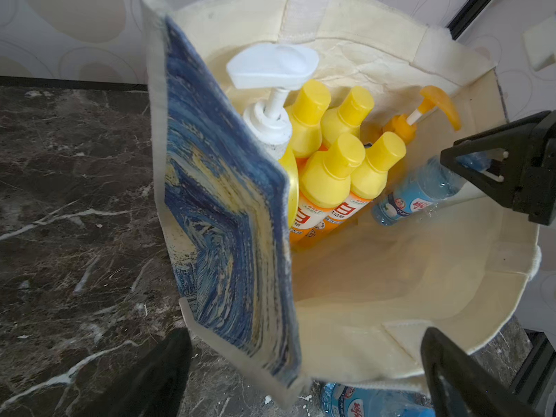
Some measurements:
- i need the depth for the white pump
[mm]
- Somewhere near 116 mm.
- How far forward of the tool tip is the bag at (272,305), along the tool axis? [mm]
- Looks like 10 mm.
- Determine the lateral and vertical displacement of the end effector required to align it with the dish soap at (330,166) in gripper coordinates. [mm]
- To line the gripper up with the dish soap at (330,166) in its own frame, it should move 21 mm right and 29 mm up.
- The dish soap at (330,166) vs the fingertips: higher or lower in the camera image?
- The dish soap at (330,166) is higher in the camera image.
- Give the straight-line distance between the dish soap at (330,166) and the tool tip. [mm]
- The fingertips are 132 mm from the dish soap at (330,166).
